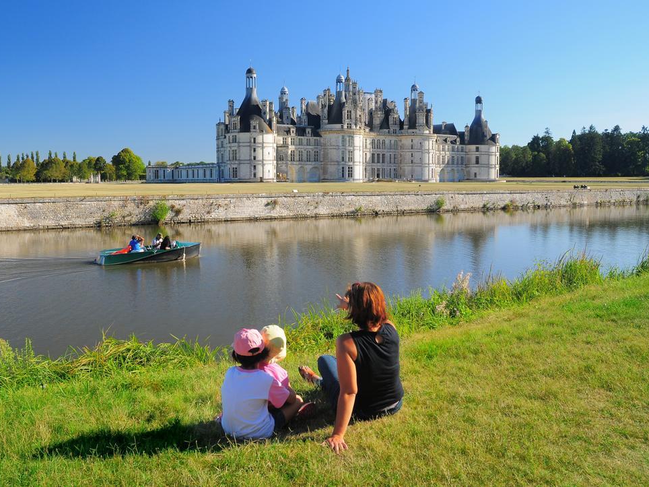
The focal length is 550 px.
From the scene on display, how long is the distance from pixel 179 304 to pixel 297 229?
16.4 meters

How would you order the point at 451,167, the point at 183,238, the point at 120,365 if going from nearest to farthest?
the point at 120,365
the point at 183,238
the point at 451,167

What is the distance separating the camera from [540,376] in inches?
196

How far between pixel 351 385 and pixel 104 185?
55.5 metres

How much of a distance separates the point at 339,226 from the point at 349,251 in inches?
386

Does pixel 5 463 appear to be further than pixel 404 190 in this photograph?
No

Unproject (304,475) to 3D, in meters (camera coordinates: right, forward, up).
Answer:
(-0.12, 3.42, -1.45)

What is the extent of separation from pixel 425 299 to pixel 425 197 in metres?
29.6

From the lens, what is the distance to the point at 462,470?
133 inches

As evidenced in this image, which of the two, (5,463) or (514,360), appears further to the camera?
(514,360)

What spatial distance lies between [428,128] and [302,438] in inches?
2807

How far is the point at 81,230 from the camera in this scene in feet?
90.8

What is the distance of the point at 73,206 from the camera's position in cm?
2837

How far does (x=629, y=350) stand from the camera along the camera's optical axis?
18.1 ft

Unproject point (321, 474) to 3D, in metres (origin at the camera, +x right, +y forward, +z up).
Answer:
(-0.02, 3.41, -1.44)

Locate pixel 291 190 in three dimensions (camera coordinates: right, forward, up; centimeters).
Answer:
(-259, 4241, 414)

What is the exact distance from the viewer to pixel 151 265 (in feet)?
57.8

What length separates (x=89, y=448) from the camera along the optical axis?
152 inches

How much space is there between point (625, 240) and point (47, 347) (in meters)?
22.4

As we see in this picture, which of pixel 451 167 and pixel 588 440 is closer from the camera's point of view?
pixel 588 440

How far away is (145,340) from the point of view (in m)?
9.64

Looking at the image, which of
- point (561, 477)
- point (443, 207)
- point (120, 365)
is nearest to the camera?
point (561, 477)

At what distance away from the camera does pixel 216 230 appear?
27.6m
